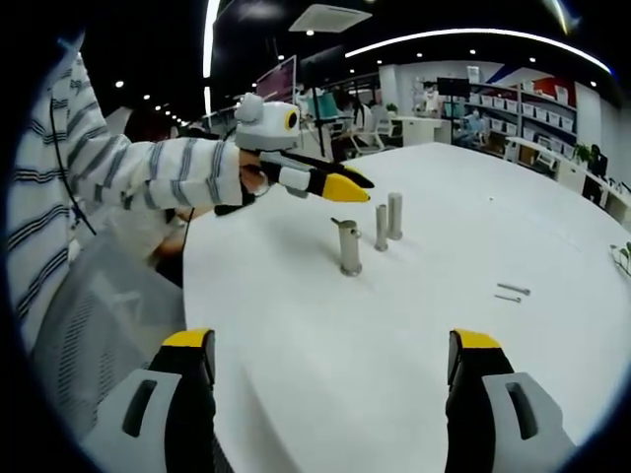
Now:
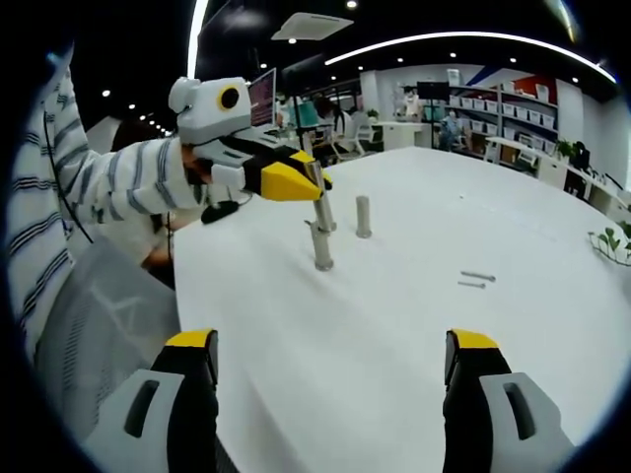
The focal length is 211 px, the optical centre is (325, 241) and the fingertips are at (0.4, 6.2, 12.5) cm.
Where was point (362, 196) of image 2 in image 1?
[395, 194]
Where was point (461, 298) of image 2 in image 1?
[496, 312]
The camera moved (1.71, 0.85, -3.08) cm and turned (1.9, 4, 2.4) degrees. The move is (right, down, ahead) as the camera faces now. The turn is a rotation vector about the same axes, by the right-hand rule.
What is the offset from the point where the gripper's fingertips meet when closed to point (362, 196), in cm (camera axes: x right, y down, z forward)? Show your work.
Match in image 1: (395, 194)
Lens distortion: too large to triangulate
Depth ≈ 30.8 cm
Right of the camera ≈ 5.6 cm
Down from the camera ≈ -6.8 cm
From the fingertips = (right, down, depth) - fingertips = (5.6, -6.8, 30.8) - (0.4, 6.2, 12.5) = (5.2, -13.0, 18.3) cm
Would closing now pinch that exact spot? no
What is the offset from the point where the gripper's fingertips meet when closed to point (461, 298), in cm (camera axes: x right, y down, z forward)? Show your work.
Match in image 1: (496, 312)
Lens distortion: too large to triangulate
Depth ≈ 20.1 cm
Right of the camera ≈ 15.7 cm
Down from the camera ≈ 6.6 cm
From the fingertips = (right, down, depth) - fingertips = (15.7, 6.6, 20.1) - (0.4, 6.2, 12.5) = (15.3, 0.4, 7.6) cm
Would closing now pinch that exact spot? no
